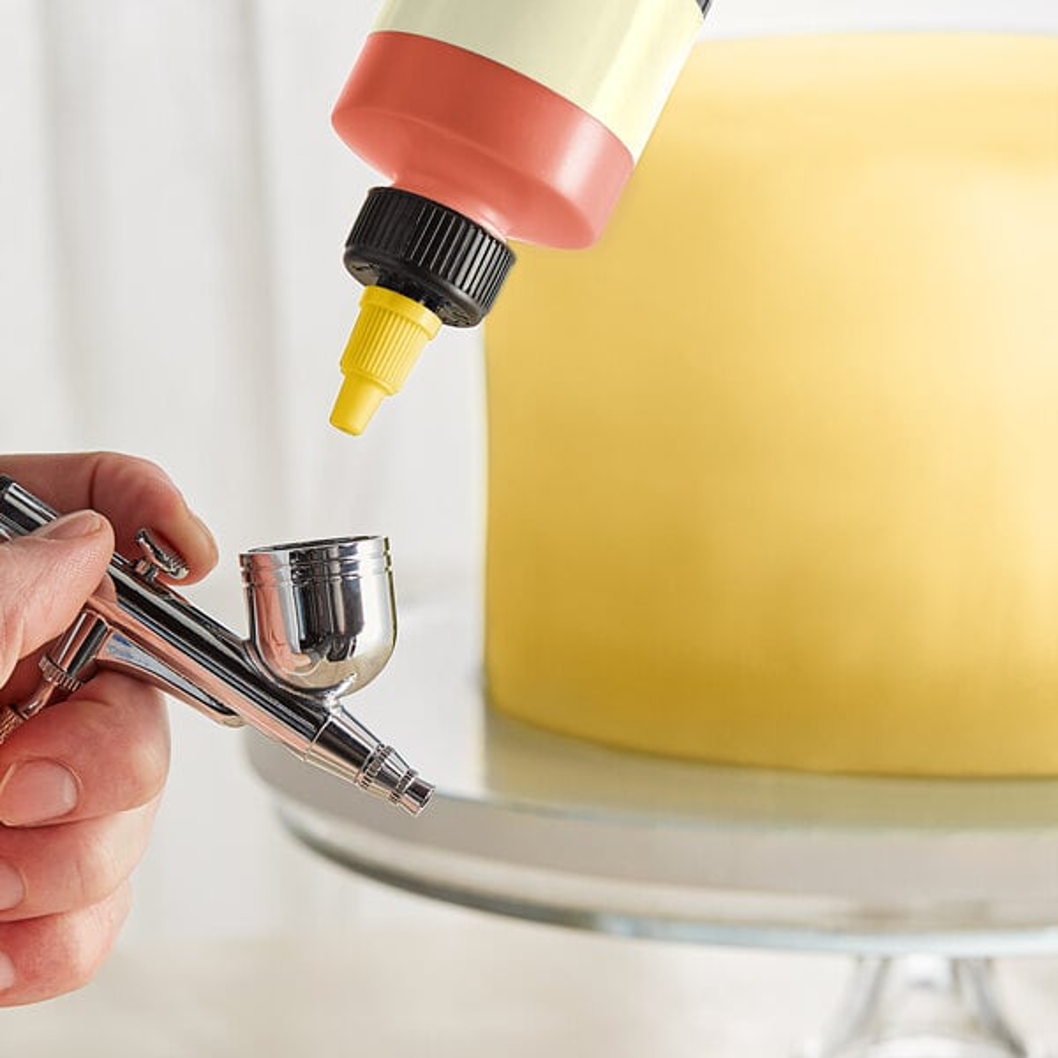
Along the camera's viewing axis, the ribbed black cap at (427, 254) is 0.388 m out.
The airbrush nozzle at (367, 764) and the ribbed black cap at (427, 254) sit about 0.082 m from each other.
Out of the surface at (397, 256) and the surface at (810, 753), the one further from the camera is the surface at (810, 753).
The depth of the airbrush nozzle at (367, 764) is 0.406 m.
